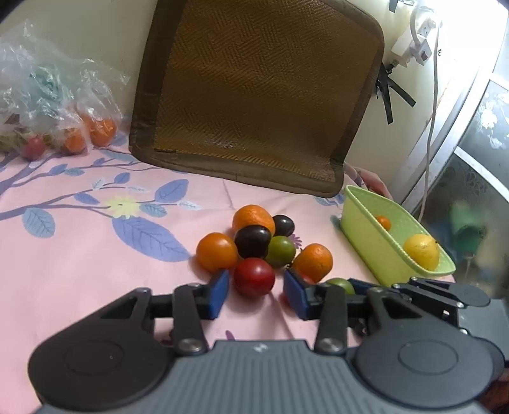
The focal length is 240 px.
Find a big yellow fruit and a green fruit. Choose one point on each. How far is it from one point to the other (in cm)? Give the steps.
Big yellow fruit: at (421, 247), depth ≈ 27.2 cm
Green fruit: at (282, 247), depth ≈ 18.9 cm
Offset across the image ≈ 20.7 cm
Depth offset = 27.2 − 18.9 = 8.3 cm
Total distance = √(offset across the image² + depth offset²) = √(20.7² + 8.3²) = 22.3 cm
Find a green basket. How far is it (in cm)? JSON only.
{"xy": [379, 247], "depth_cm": 24.4}
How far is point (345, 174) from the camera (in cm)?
45.9
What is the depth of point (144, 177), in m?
0.229
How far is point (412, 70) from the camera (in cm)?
37.2
